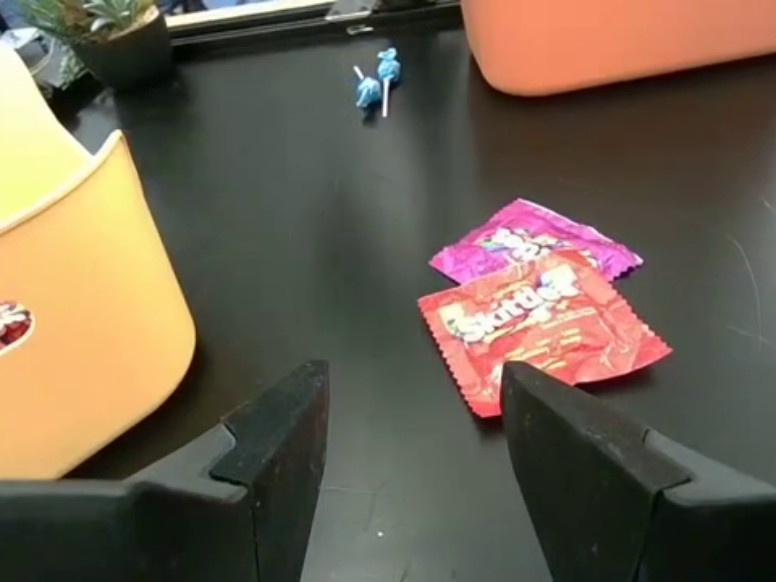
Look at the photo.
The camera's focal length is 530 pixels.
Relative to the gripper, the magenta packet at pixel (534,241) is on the right.
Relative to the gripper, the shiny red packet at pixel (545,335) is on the right.
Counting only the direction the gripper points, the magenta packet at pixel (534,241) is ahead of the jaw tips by 174 mm.
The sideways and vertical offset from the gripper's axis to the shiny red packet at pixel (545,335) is 65 mm right and 38 mm down.
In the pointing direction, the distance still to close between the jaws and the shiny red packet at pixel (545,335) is 110 mm.
